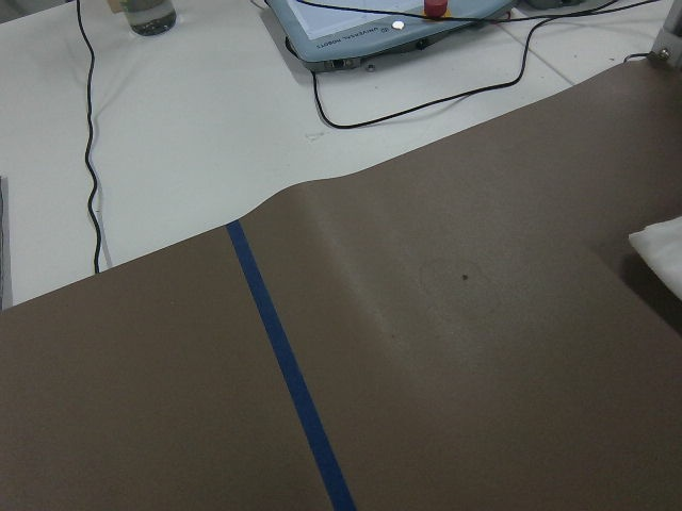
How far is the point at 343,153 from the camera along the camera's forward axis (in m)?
0.534

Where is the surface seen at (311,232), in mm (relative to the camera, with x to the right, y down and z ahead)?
(-20, -18, 340)

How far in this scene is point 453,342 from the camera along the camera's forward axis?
0.934 ft

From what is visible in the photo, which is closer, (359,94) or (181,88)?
(359,94)

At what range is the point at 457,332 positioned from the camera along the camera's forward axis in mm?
288

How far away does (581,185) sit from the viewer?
1.118 feet

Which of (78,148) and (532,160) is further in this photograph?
(78,148)

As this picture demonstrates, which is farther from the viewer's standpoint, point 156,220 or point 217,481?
point 156,220

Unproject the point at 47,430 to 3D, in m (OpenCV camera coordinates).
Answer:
(-0.167, 0.098, 0.280)

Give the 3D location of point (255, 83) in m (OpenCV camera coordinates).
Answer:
(-0.108, -0.220, 0.623)

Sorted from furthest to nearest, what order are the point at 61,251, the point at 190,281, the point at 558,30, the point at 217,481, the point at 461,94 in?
the point at 558,30 > the point at 461,94 > the point at 61,251 > the point at 190,281 > the point at 217,481

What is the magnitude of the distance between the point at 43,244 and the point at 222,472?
36.7 centimetres

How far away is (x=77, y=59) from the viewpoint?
0.699 meters

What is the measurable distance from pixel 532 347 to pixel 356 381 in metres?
0.100

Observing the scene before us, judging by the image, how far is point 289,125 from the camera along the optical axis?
57.1 cm

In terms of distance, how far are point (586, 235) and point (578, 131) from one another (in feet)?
0.324

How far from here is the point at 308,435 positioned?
0.263 metres

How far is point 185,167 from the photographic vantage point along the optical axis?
547 mm

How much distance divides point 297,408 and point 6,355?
0.192m

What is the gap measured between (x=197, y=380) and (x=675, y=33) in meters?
0.425

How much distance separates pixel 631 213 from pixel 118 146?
52.8cm

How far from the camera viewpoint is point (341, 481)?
24.8 cm

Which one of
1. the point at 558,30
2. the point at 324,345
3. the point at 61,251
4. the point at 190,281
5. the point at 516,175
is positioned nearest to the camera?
the point at 324,345
